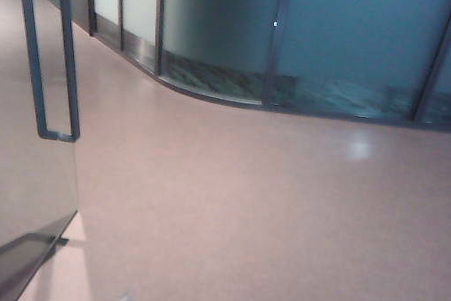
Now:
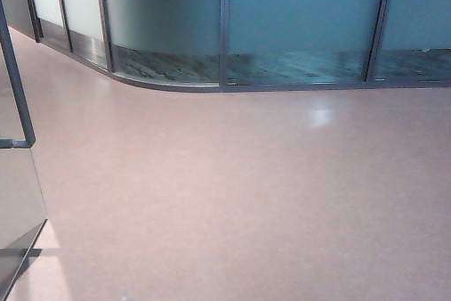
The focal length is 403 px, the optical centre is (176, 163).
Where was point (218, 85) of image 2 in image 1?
[260, 103]
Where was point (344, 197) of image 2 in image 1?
[373, 236]
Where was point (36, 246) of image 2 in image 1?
[63, 235]
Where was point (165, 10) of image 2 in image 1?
[220, 22]
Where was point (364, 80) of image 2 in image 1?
[411, 119]
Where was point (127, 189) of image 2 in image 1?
[157, 193]
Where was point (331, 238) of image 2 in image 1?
[354, 276]
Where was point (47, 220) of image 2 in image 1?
[77, 212]
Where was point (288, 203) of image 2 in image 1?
[315, 233]
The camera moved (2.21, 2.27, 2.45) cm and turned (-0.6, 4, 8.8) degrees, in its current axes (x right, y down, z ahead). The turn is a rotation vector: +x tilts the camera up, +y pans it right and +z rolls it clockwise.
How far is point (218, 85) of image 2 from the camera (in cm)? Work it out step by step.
In image 1: (260, 103)
Lens distortion: small
Corrected for the turn = (260, 103) rotated by (0.6, -4, -8.8) degrees = (221, 89)
Disparity in y = 89 - 85 = 4 px, too small to triangulate
Estimated depth ≈ 261.2 cm
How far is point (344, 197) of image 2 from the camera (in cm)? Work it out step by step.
In image 1: (373, 236)
Lens distortion: small
Corrected for the turn = (373, 236) rotated by (0.6, -4, -8.8) degrees = (347, 202)
Disparity in y = 202 - 197 = 5 px, too small to triangulate
Estimated depth ≈ 160.6 cm
